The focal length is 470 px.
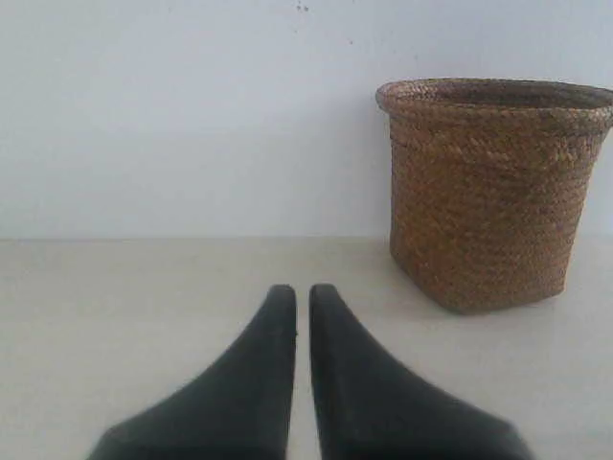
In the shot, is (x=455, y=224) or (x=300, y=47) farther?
(x=300, y=47)

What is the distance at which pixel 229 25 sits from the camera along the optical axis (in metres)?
0.600

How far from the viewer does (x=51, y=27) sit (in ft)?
1.924

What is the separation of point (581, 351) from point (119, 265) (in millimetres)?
536

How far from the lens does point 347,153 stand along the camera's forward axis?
0.672 metres

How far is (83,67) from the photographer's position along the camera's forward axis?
0.607 metres

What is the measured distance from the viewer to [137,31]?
596mm

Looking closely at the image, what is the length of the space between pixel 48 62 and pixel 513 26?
1.973 feet

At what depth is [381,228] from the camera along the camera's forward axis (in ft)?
2.358

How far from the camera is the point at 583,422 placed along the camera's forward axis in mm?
384

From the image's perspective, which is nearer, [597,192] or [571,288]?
[571,288]

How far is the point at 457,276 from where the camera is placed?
510mm

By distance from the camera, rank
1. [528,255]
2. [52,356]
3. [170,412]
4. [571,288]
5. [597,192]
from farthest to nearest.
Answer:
[597,192]
[571,288]
[528,255]
[52,356]
[170,412]

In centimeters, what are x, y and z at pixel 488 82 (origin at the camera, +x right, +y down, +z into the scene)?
(24.8, -17.0, 64.3)

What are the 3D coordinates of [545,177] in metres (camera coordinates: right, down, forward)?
(0.233, -0.030, 0.461)

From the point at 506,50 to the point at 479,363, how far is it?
41.8 centimetres

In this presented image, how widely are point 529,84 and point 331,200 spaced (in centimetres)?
30.3

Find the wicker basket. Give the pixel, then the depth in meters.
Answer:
[488,192], 0.465 meters
